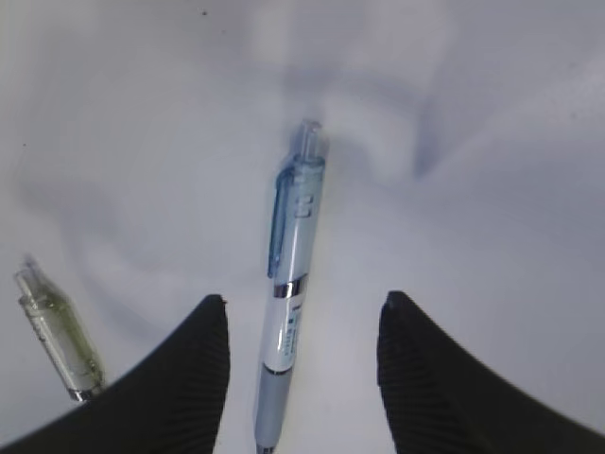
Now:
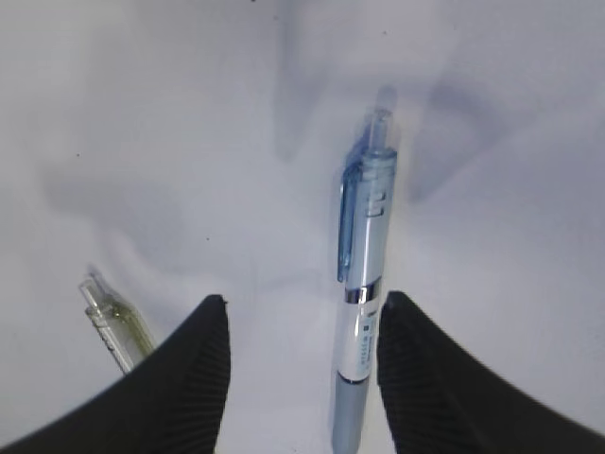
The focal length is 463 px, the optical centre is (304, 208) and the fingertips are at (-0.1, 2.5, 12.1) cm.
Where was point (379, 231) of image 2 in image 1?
[307, 231]
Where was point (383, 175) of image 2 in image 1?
[312, 180]
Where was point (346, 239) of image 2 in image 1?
[277, 238]
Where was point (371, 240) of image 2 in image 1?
[298, 239]
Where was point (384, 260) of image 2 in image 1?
[311, 257]
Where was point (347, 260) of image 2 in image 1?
[277, 258]
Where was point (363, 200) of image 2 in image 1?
[293, 202]
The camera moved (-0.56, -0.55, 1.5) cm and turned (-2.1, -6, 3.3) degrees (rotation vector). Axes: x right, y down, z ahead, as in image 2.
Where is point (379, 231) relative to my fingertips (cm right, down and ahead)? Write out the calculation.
Match in image 1: (307, 231)
Lens distortion: small
Without the rotation = (307, 231) rotated by (2.1, 6, -3.3) degrees = (356, 212)
Shift in x = 356 - 379 = -23 px
Pixels from centre = 356 - 304 = 52 px
Depth = (focal length * move right - pixels from centre * move ahead) / shift = (463 * (-0.56) - 52 * 1.5) / (-23) = (-259.28 - 78) / (-23) = -337.28 / (-23) = 14.7 cm
Right of the camera = (x - centre x) * depth / focal length = (379 - 304) * 14.7 / 463 = 2.4 cm
Down from the camera = (y - centre y) * depth / focal length = (231 - 208) * 14.7 / 463 = 0.7 cm
Offset = (right, down, depth) - fingertips = (2.4, 0.7, 14.7) - (-0.1, 2.5, 12.1) = (2.5, -1.8, 2.6) cm
Between the fingers? no
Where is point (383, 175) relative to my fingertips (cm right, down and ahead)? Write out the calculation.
Match in image 1: (312, 180)
Lens distortion: small
Without the rotation = (312, 180) rotated by (2.1, 6, -3.3) degrees = (359, 161)
Shift in x = 359 - 383 = -24 px
Pixels from centre = 359 - 304 = 55 px
Depth = (focal length * move right - pixels from centre * move ahead) / shift = (463 * (-0.56) - 55 * 1.5) / (-24) = (-259.28 - 82.5) / (-24) = -341.78 / (-24) = 14.2 cm
Right of the camera = (x - centre x) * depth / focal length = (383 - 304) * 14.2 / 463 = 2.4 cm
Down from the camera = (y - centre y) * depth / focal length = (175 - 208) * 14.2 / 463 = -1.0 cm
Offset = (right, down, depth) - fingertips = (2.4, -1.0, 14.2) - (-0.1, 2.5, 12.1) = (2.5, -3.5, 2.1) cm
Between the fingers? no
